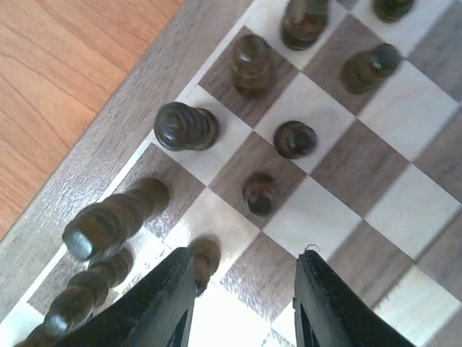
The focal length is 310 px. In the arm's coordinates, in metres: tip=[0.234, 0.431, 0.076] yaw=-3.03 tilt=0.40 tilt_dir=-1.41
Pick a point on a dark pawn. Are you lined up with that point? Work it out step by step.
Dark pawn: pixel (183, 126)
Going straight down, the gripper lands at: (250, 232)
Offset right in the image ≈ -0.016 m
Offset up in the image ≈ 0.043 m
Image right, in the arm's axes = (cos(yaw), sin(yaw)) = (cos(-3.03), sin(-3.03)) = (-0.994, -0.111)
Image up, in the arm's axes = (-sin(yaw), cos(yaw)) = (0.111, -0.994)
Move = offset right * image right + offset up * image up = -0.016 * (-0.994, -0.111) + 0.043 * (0.111, -0.994) = (0.021, -0.041) m
Target = tip + move = (0.234, 0.431) + (0.021, -0.041) = (0.255, 0.390) m
Distance to move = sqrt(0.021^2 + (-0.041)^2) = 0.046 m
Lined up (within 0.02 m)? 0.046 >= 0.02, so no
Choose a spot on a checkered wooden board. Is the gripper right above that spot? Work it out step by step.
Checkered wooden board: pixel (391, 197)
Going straight down, the gripper lands at: (250, 232)
Offset right in the image ≈ 0.059 m
Offset up in the image ≈ 0.016 m
Image right, in the arm's axes = (cos(yaw), sin(yaw)) = (cos(-3.03), sin(-3.03)) = (-0.994, -0.111)
Image up, in the arm's axes = (-sin(yaw), cos(yaw)) = (0.111, -0.994)
Move = offset right * image right + offset up * image up = 0.059 * (-0.994, -0.111) + 0.016 * (0.111, -0.994) = (-0.057, -0.022) m
Target = tip + move = (0.234, 0.431) + (-0.057, -0.022) = (0.177, 0.409) m
Distance to move = sqrt((-0.057)^2 + (-0.022)^2) = 0.061 m
Lined up (within 0.02 m)? 0.061 >= 0.02, so no
